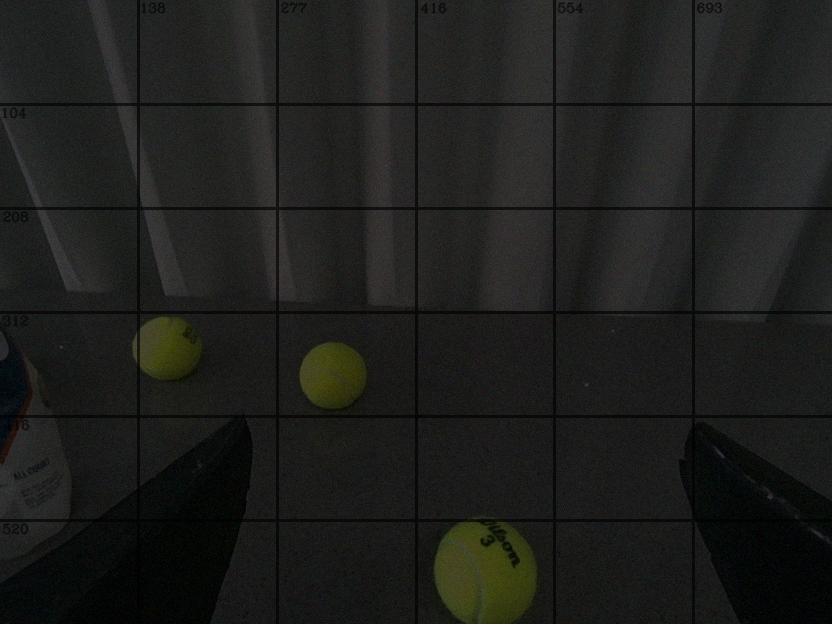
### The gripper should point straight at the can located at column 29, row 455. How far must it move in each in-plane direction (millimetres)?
278 millimetres left, then 191 millimetres down

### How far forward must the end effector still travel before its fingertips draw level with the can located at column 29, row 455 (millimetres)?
184 millimetres

